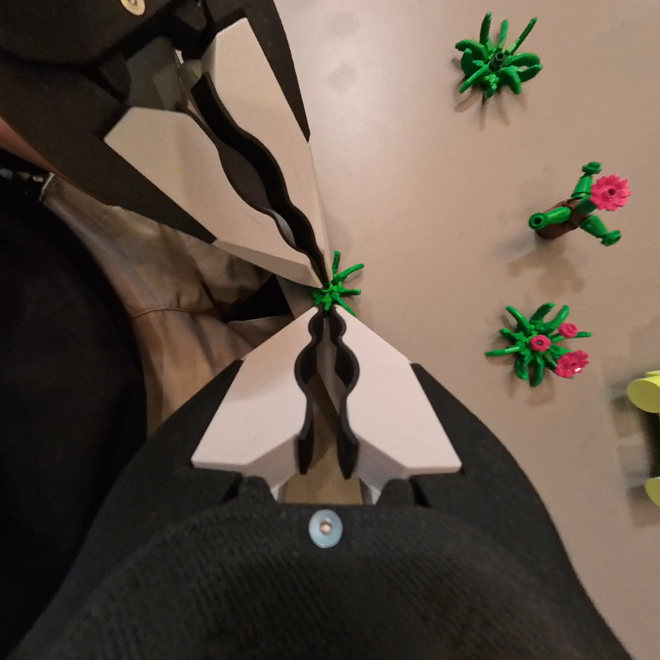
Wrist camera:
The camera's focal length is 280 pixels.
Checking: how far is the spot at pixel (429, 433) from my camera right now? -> Roughly 71 millimeters.
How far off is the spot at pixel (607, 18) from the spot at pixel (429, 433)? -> Close to 246 millimeters.
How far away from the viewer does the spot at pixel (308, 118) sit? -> Somewhere near 168 millimeters.
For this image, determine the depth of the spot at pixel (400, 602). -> About 41 millimeters from the camera.
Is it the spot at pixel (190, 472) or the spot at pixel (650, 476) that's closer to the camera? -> The spot at pixel (190, 472) is nearer the lens.
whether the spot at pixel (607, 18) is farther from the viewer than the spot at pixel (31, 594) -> yes
